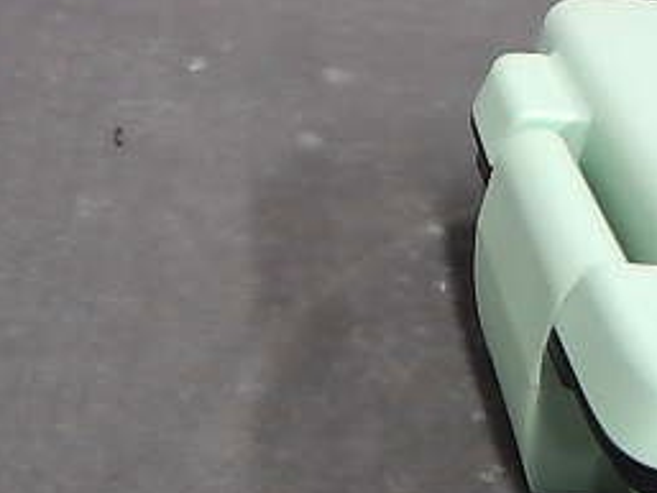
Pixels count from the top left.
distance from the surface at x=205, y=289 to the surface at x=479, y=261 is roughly 0.090m
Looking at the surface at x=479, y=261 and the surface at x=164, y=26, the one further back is the surface at x=164, y=26.
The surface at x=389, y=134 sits 0.490m from the camera.
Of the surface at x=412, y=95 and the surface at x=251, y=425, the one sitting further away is the surface at x=412, y=95.
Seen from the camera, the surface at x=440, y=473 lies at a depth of 0.311m.
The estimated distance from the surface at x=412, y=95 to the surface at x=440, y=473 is 0.252m.
